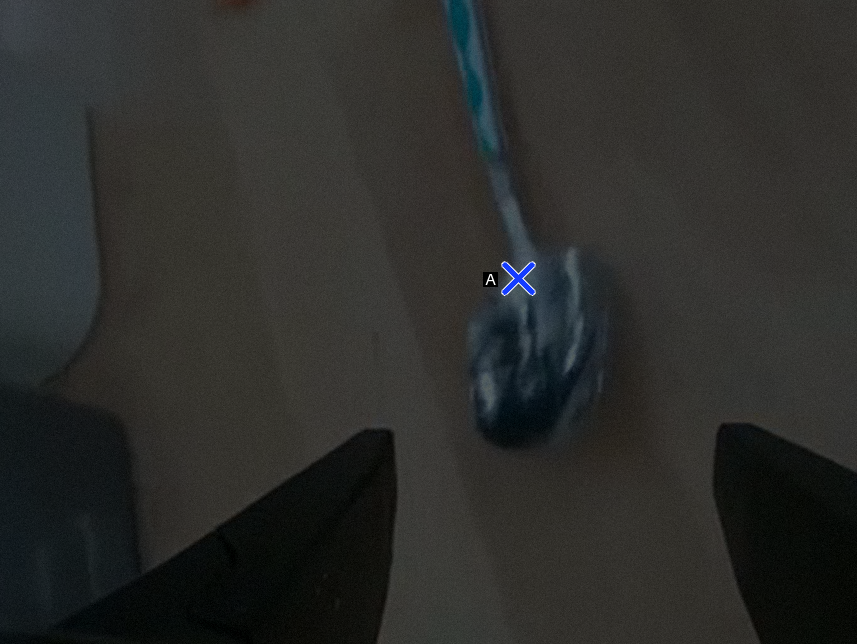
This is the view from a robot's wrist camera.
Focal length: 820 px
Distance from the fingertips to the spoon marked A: 7.7 centimetres.
